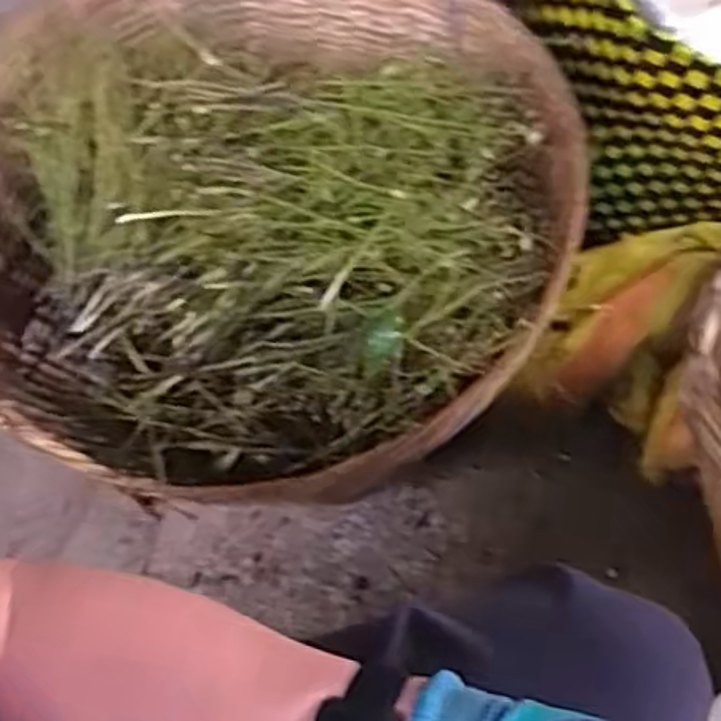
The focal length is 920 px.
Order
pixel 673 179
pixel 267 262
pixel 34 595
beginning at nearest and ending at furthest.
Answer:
1. pixel 34 595
2. pixel 267 262
3. pixel 673 179

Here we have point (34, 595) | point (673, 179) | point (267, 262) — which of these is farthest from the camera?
point (673, 179)

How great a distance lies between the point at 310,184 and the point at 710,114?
0.37m

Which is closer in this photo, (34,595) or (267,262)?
(34,595)

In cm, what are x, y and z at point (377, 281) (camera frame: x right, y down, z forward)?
(1.7, -6.7, 81.6)

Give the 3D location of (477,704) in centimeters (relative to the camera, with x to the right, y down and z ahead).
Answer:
(4.9, 14.2, 36.9)

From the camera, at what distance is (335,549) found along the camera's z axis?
103.2 centimetres

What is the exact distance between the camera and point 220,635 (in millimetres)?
397

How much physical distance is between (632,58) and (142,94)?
450mm

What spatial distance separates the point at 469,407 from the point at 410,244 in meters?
0.14

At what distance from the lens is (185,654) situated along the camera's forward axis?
0.39 metres

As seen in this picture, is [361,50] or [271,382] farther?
[361,50]

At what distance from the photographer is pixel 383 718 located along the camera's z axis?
0.36 m

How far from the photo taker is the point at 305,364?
80.3cm

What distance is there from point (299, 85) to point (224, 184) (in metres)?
0.11

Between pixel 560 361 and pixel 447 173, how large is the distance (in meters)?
0.25

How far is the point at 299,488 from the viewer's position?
0.74m

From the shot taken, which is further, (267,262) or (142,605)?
(267,262)

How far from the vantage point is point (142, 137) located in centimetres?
88.1

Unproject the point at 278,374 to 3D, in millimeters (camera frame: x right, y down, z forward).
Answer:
(-68, 14, 809)

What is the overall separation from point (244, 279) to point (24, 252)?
273mm

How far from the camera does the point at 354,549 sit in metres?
1.03

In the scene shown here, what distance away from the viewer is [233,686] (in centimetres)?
38.5
